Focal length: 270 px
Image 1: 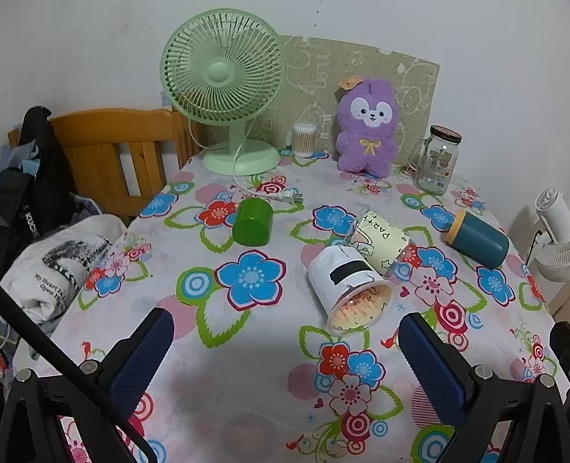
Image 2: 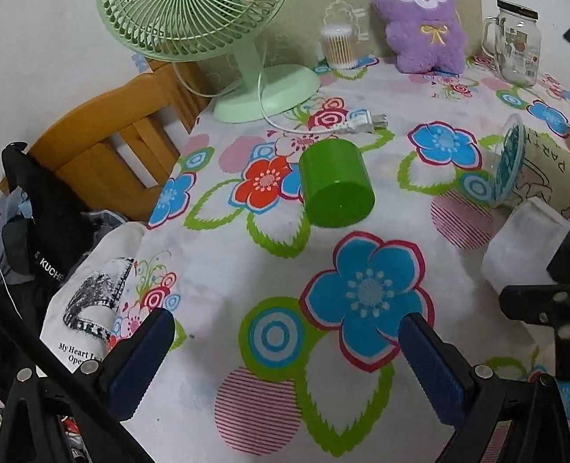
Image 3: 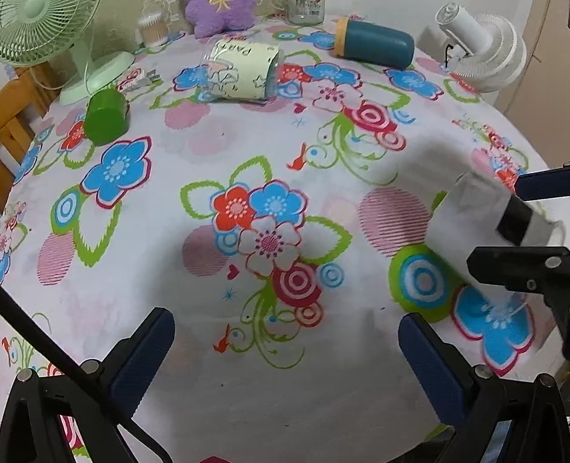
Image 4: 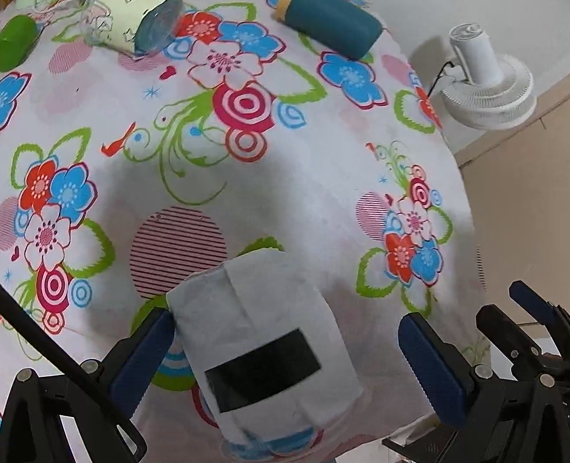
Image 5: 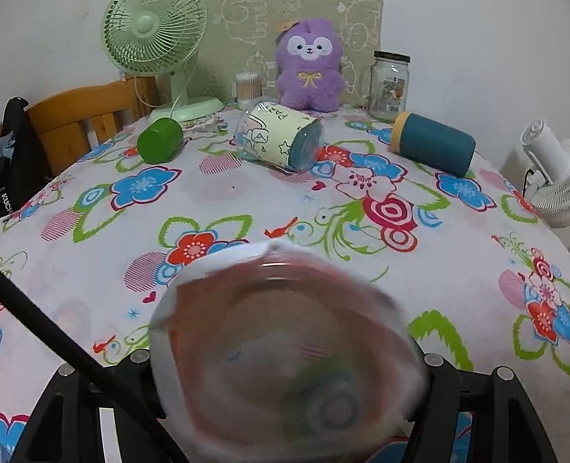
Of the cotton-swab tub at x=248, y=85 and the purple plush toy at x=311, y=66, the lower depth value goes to the purple plush toy.
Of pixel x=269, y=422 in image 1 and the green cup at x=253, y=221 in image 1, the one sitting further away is the green cup at x=253, y=221 in image 1.
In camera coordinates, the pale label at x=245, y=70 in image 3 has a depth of 0.219 meters.
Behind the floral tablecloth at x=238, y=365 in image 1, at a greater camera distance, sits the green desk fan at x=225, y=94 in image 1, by 0.167 meters.
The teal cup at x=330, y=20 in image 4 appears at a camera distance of 0.211 meters.
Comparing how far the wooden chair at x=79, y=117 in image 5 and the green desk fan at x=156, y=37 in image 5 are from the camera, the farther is the wooden chair.
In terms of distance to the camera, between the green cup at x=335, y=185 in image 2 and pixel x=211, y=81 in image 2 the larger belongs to pixel x=211, y=81 in image 2.
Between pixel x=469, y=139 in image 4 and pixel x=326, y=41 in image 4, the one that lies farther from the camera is pixel x=469, y=139 in image 4.
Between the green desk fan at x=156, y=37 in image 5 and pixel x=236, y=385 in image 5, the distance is 0.516 meters.
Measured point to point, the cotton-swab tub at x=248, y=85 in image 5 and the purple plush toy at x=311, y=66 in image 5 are 0.158 meters apart.
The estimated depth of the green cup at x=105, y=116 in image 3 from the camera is 0.223 meters.
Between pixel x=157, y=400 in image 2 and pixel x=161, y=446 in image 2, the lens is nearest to pixel x=161, y=446 in image 2.
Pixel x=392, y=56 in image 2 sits 0.393 meters from the camera.
